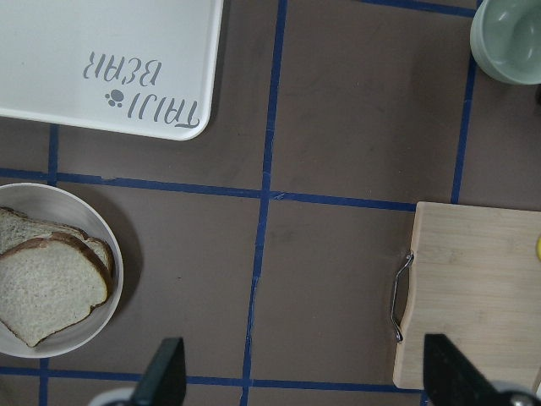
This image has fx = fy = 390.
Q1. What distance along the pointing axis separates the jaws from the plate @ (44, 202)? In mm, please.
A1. Roughly 291 millimeters ahead of the tips.

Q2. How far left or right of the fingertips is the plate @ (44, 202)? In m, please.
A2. Roughly 0.274 meters left.

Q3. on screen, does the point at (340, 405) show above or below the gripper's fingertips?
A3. In the image, the point at (340, 405) is below the gripper's fingertips.

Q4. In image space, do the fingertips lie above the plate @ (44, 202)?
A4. No.

